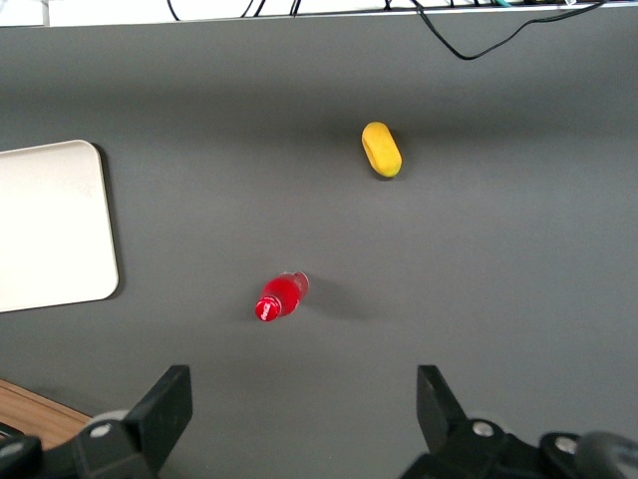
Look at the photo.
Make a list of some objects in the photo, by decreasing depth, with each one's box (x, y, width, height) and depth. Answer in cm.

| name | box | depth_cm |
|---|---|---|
| yellow object | [362, 122, 40, 56] | 57.6 |
| red bottle | [255, 271, 54, 50] | 51.0 |

